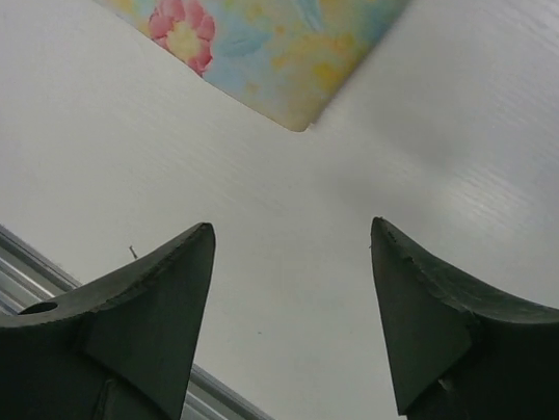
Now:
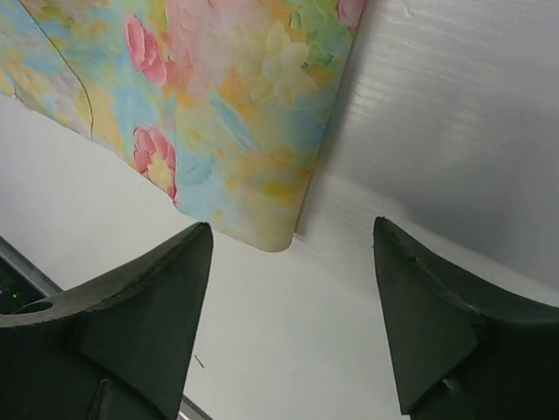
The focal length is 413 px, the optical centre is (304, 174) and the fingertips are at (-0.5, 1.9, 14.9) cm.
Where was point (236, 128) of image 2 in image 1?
[308, 10]
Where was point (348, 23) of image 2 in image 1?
out of view
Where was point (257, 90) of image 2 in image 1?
out of view
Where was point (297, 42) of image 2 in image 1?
out of view
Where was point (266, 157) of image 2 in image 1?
[329, 41]
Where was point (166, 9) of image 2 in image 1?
out of view
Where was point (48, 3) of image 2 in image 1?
out of view
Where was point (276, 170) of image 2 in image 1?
[333, 55]
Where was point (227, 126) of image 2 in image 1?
[298, 6]
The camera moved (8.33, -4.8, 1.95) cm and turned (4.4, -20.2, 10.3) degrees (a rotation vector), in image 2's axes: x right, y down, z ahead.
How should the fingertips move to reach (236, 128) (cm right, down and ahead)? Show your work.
In image 1: (308, 10)
Lens distortion: small
With the camera's turn undone = (308, 10) rotated by (-4.4, 20.2, -10.3) degrees = (429, 27)
Parallax in x = 429 − 236 = 193 px
Pixels from centre = 429 − 304 = 125 px
Depth = (focal length × move right − pixels from centre × move ahead) ÷ parallax = (413 × 8.33 − 125 × 1.95) ÷ 193 = (3440.29 − 243.75) ÷ 193 = 3196.54 ÷ 193 = 16.6 cm
Right of the camera = (x − centre x) × depth ÷ focal length = (236 − 304) × 16.6 ÷ 413 = -2.7 cm
Down from the camera = (y − centre y) × depth ÷ focal length = (128 − 174) × 16.6 ÷ 413 = -1.8 cm
From the fingertips = (right, down, depth) − fingertips = (-2.7, -1.8, 16.6) − (-0.5, 1.9, 14.9) = (-2.2, -3.7, 1.7) cm
Between the fingers? no
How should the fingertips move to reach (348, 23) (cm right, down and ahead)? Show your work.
In image 1: out of view, so can't triangulate
Depth ≈ 13.3 cm
Right of the camera = (x − centre x) × depth ÷ focal length = (348 − 304) × 13.3 ÷ 413 = 1.4 cm
Down from the camera = (y − centre y) × depth ÷ focal length = (23 − 174) × 13.3 ÷ 413 = -4.9 cm
From the fingertips = (right, down, depth) − fingertips = (1.4, -4.9, 13.3) − (-0.5, 1.9, 14.9) = (1.9, -6.8, -1.6) cm
Between the fingers? no
